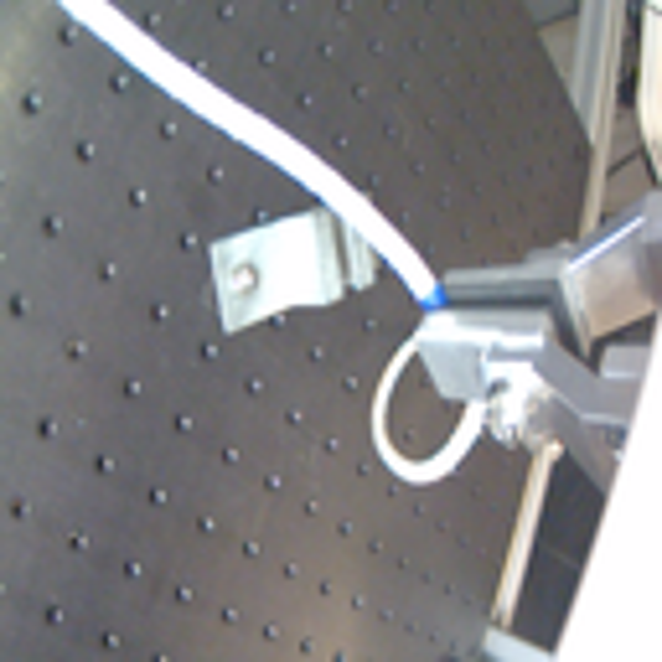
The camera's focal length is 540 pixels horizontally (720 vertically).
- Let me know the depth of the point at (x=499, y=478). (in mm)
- 351 mm
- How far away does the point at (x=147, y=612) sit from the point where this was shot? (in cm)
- 20.2 cm
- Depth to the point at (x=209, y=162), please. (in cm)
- 21.6 cm
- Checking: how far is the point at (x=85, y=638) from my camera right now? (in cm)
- 18.6 cm
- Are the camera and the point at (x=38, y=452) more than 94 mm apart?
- yep
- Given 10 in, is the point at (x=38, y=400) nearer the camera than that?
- yep
